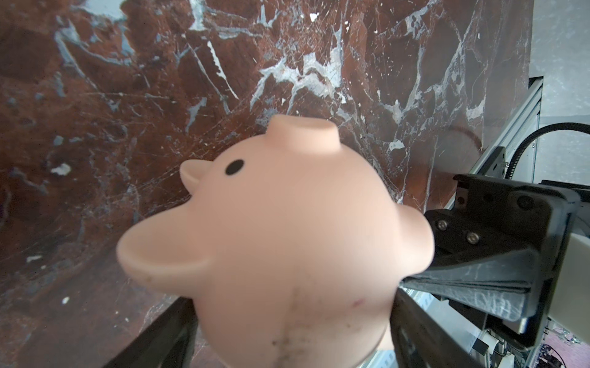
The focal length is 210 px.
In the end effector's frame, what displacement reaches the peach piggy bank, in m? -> 0.001 to the left, 0.044 up and 0.015 back
